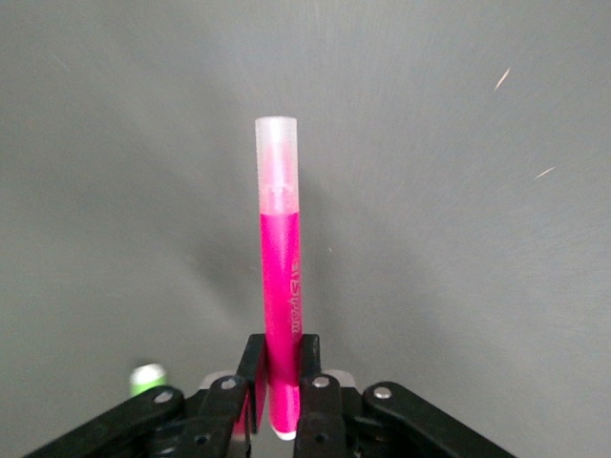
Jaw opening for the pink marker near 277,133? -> around 0.6 inches
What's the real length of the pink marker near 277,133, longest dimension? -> around 4.9 inches
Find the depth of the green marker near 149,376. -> around 9.4 inches
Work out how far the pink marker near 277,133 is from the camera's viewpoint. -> around 5.1 inches
